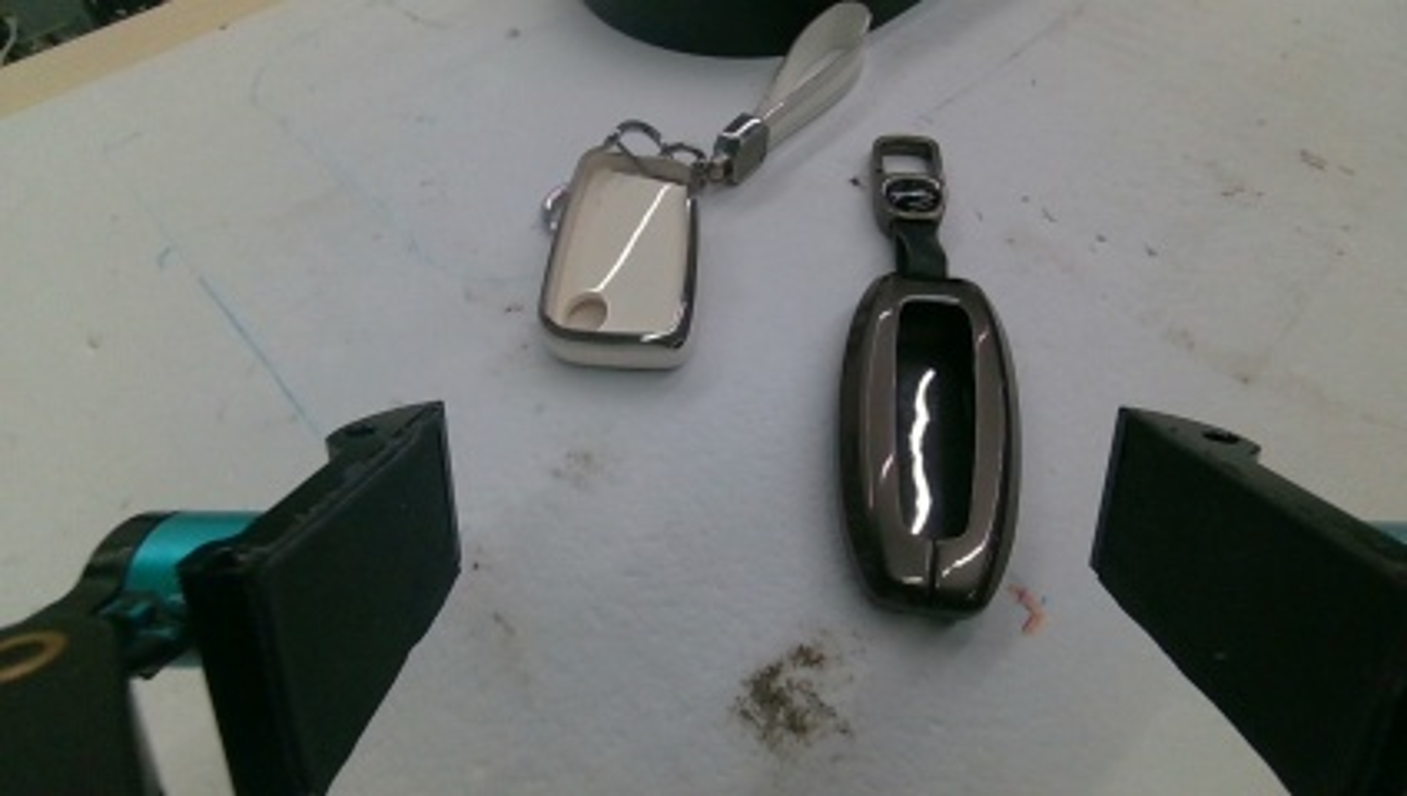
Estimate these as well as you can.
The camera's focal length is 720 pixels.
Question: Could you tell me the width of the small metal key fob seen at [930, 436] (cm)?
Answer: about 4.0cm

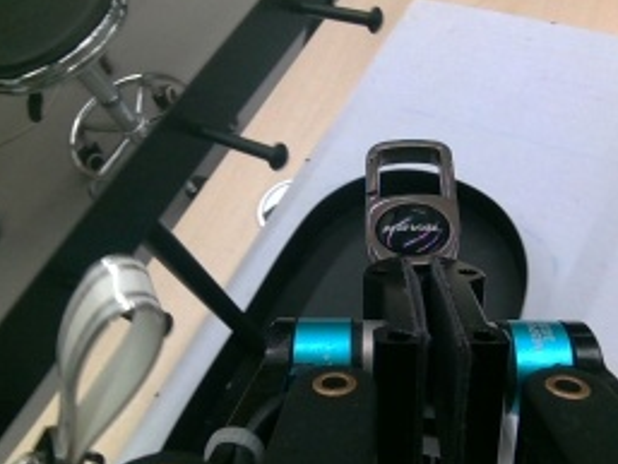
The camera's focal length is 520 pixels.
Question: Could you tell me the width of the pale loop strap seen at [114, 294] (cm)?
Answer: about 2.5cm

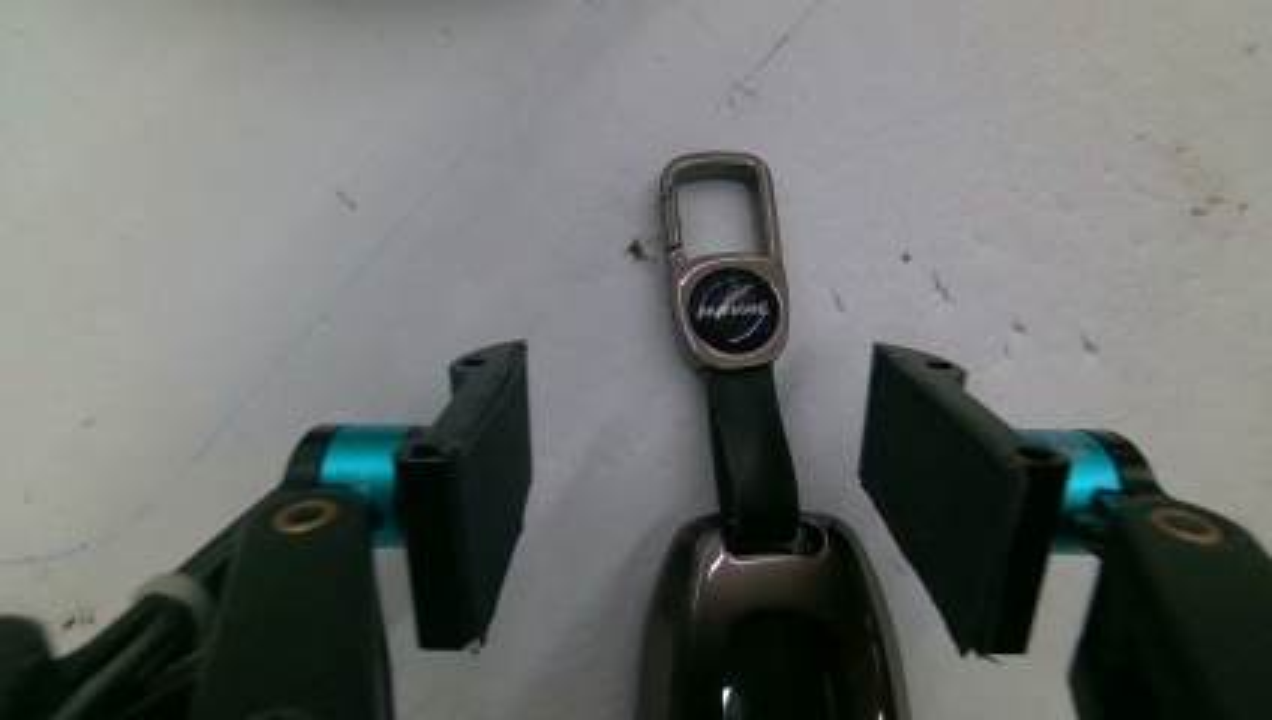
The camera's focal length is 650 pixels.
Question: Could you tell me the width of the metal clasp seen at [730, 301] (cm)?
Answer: about 2.0cm

